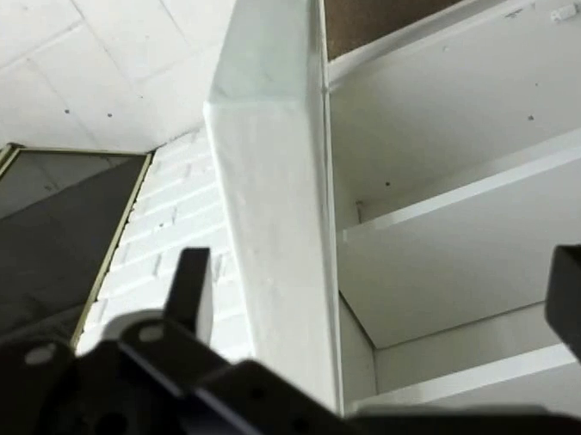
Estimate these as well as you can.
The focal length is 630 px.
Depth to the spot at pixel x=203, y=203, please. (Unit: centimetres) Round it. 117 centimetres.
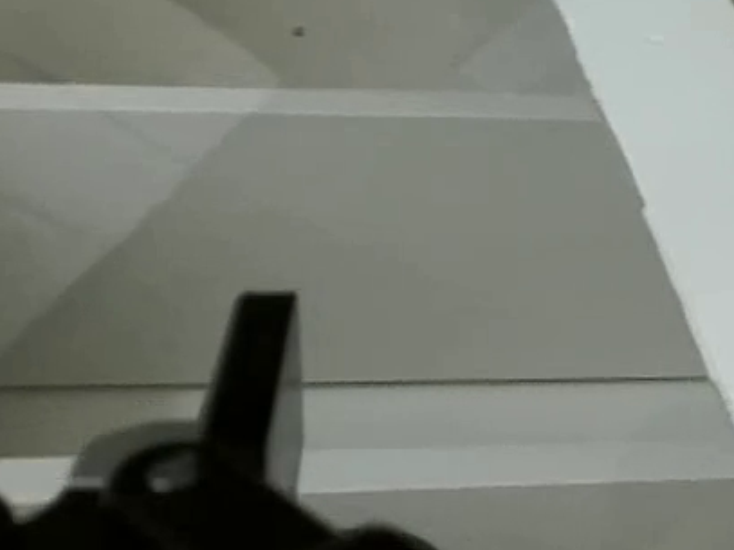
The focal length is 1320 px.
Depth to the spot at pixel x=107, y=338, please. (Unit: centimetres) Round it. 95 centimetres.
